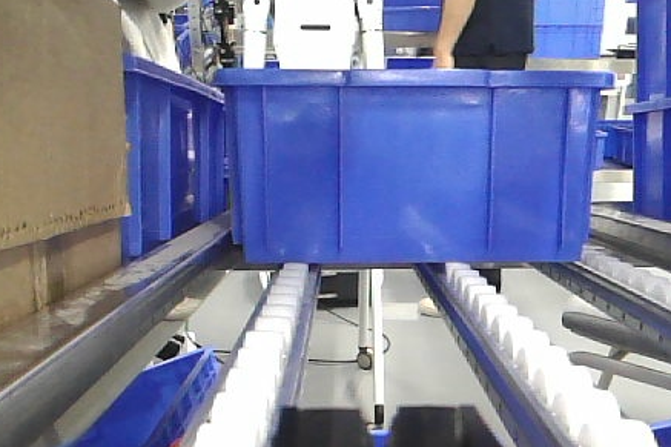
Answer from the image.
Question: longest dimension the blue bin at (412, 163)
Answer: 33 cm

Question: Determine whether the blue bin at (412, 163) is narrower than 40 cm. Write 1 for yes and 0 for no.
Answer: 1

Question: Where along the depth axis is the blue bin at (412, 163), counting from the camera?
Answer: 68 cm

